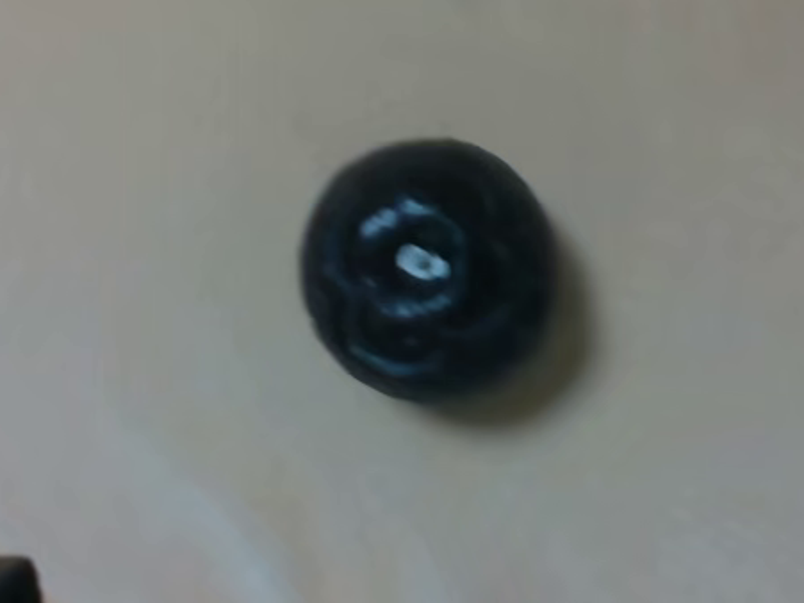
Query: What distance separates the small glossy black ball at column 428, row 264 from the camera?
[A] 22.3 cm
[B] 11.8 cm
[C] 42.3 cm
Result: [A] 22.3 cm
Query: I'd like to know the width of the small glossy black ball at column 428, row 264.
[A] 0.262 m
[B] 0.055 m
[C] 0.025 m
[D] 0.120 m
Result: [B] 0.055 m
